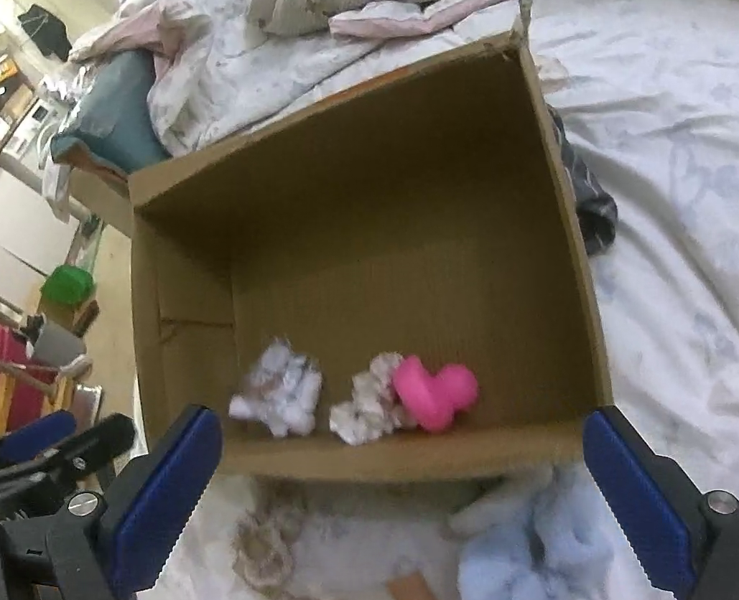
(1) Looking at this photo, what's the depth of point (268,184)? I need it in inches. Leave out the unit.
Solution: 11.6
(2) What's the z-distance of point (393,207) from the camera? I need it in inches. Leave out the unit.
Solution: 12.1
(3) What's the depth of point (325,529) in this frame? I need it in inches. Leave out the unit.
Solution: 11.0
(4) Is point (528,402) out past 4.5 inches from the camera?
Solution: Yes
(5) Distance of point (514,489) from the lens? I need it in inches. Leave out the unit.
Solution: 8.0
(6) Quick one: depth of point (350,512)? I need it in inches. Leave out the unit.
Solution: 11.0
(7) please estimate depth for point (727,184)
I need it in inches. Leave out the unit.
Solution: 8.8
